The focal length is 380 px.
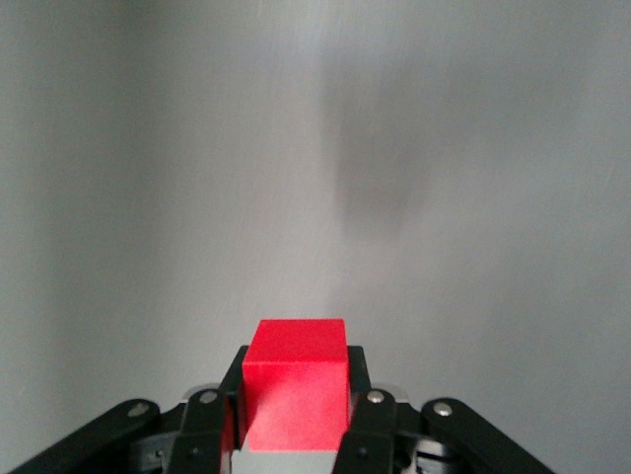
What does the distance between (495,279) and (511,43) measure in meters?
0.136

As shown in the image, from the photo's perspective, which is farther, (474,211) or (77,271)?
(77,271)

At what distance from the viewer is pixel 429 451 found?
10.2cm

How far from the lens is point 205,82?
0.232 m

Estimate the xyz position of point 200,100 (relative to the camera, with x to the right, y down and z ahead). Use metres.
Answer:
(-0.073, -0.085, 0.235)

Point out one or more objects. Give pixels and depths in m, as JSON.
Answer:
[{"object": "red cube", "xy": [297, 379], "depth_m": 0.127}]

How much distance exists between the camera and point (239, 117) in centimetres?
23.4

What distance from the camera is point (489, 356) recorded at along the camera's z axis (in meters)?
0.250

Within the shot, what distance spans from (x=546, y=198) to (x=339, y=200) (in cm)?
12.2

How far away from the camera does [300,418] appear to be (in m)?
0.129

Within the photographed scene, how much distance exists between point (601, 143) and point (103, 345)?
1.170ft

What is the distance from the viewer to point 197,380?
0.283 metres

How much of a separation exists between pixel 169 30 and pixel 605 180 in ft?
0.889

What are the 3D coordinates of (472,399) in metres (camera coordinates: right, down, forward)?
(0.106, 0.110, 0.259)

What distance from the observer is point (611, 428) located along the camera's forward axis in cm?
25.1

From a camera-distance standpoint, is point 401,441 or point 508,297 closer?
point 401,441

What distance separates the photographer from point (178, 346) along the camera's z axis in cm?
27.8

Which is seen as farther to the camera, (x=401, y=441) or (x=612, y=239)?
(x=612, y=239)
